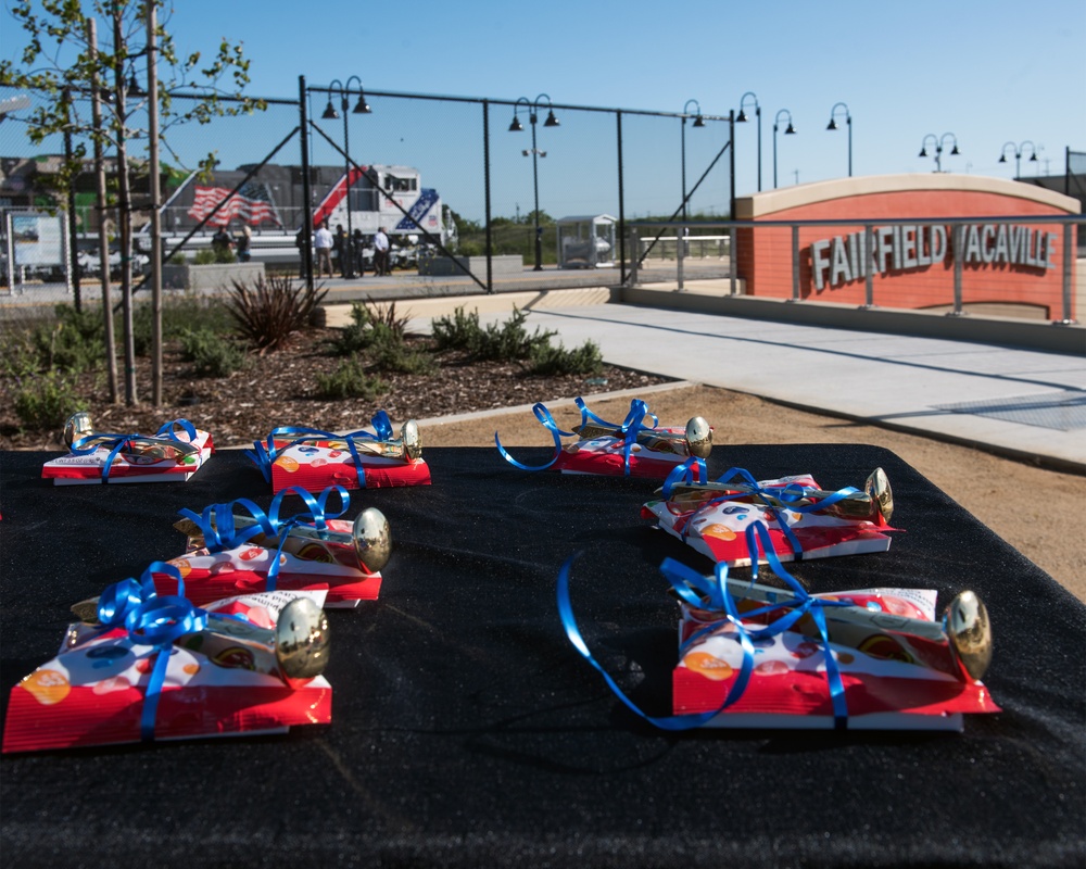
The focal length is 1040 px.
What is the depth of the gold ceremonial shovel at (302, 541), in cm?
183.0
